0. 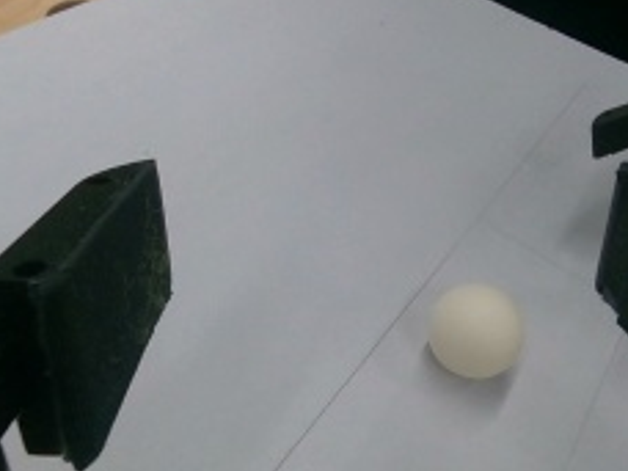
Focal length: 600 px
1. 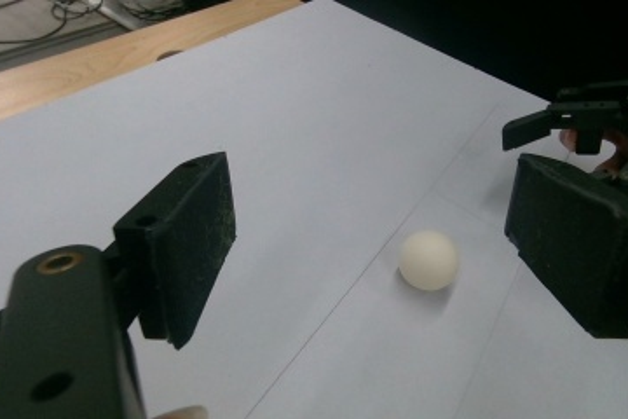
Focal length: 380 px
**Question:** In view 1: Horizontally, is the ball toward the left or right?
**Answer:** right

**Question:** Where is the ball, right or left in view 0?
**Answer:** right

